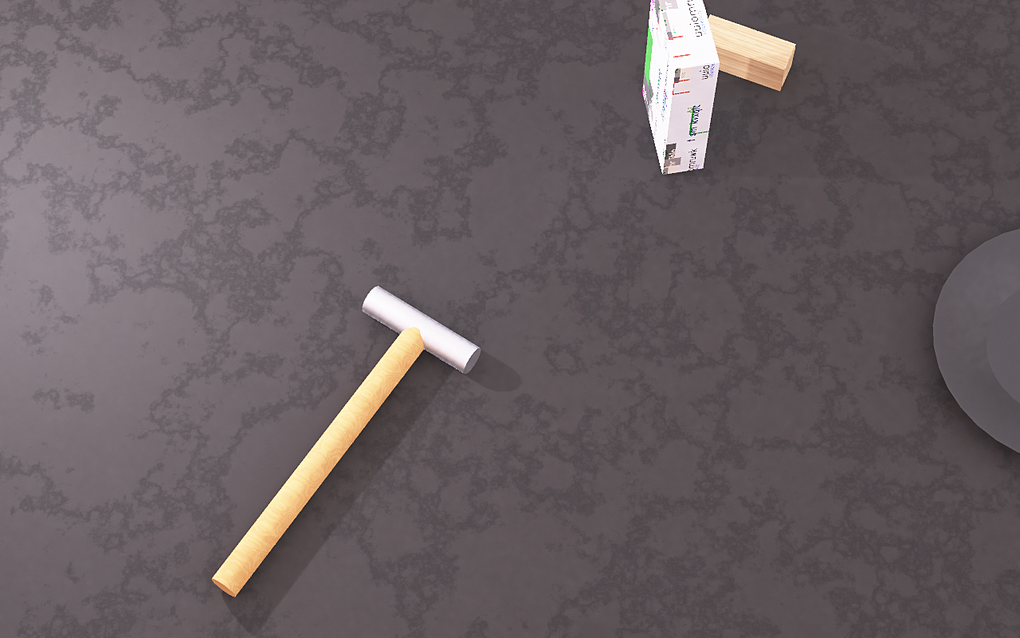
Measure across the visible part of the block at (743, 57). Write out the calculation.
Actual size ≈ 4.6 cm
Opposite edges: (738, 75), (754, 29)
Size in pixels = sqrt((754 - 738)^2 + (75 - 29)^2) = 49 px
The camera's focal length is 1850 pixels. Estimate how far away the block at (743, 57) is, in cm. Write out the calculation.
Distance = focal length * actual size / size in pixels = 1850 * 4.6 / 49 = 173.7 cm
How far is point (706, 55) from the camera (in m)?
1.57
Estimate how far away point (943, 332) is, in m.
1.63
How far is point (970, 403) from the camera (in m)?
1.60
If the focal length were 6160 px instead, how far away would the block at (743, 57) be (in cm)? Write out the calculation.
Distance = focal length * actual size / size in pixels = 6160 * 4.6 / 49 = 578.3 cm
